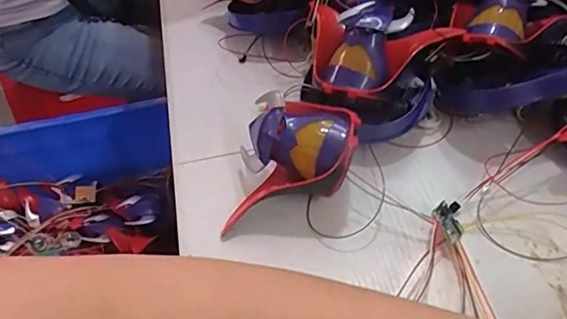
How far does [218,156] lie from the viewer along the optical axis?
0.414 meters

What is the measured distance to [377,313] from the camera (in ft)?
0.664

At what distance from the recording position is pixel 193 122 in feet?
1.452

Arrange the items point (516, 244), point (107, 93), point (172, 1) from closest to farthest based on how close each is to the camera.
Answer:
point (516, 244), point (172, 1), point (107, 93)

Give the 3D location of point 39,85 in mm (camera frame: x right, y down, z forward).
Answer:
(-439, -134, 916)

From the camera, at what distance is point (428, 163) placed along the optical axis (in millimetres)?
397

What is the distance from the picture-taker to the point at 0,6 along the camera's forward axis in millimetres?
819

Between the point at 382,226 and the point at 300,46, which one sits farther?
the point at 300,46

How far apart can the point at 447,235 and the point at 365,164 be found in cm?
8.8

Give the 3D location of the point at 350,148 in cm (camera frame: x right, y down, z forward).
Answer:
(4.3, -0.7, 33.2)

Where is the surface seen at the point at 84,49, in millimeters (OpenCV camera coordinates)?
(-351, -194, 899)

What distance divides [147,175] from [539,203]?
0.535m

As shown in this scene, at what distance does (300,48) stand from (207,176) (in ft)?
0.554

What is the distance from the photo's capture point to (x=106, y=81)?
889 mm

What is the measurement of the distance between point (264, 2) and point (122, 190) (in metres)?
0.376

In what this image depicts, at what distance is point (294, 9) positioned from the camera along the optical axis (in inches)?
19.60

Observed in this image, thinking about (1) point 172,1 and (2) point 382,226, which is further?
(1) point 172,1

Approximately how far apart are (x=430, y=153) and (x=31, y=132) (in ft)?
1.744

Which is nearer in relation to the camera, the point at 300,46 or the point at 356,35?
the point at 356,35

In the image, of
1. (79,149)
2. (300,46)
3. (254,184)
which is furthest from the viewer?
(79,149)

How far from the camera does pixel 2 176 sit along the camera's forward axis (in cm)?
69.2

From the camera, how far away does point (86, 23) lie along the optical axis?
89.8cm

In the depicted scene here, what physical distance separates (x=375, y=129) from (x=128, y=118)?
1.366 ft
